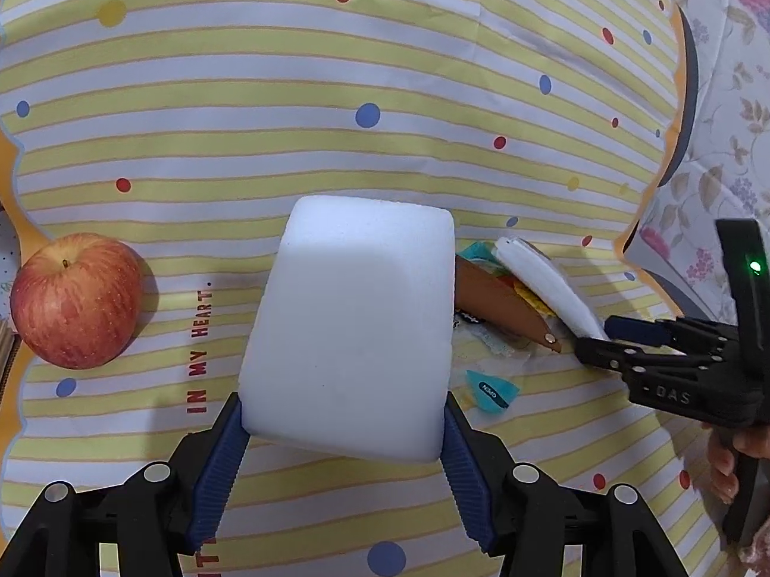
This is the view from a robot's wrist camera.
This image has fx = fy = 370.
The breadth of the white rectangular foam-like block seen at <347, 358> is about six centimetres.
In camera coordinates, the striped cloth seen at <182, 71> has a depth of fourteen centimetres.
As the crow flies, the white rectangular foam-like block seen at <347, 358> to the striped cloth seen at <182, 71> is fifteen centimetres.
